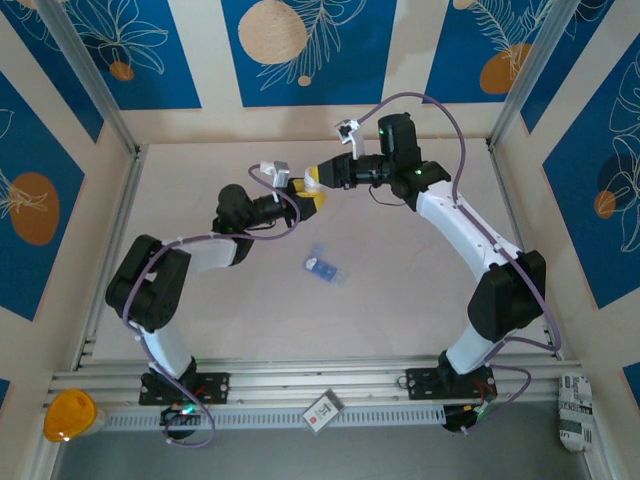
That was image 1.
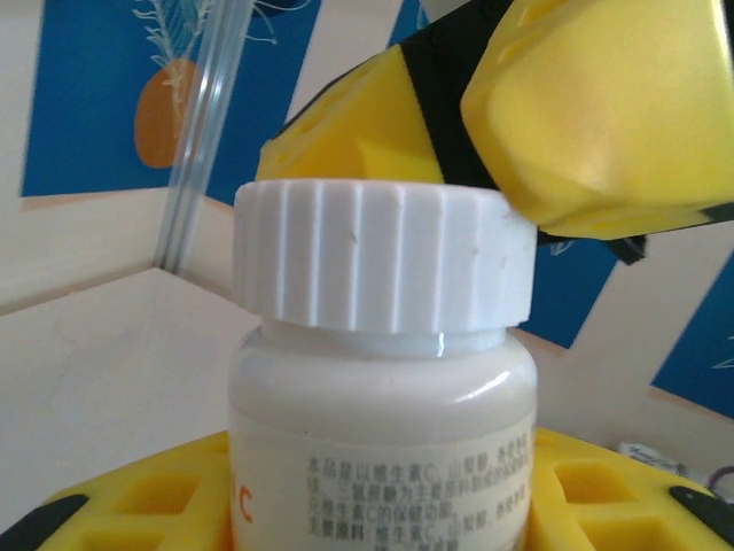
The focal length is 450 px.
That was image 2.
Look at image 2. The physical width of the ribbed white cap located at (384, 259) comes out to 0.017 meters.
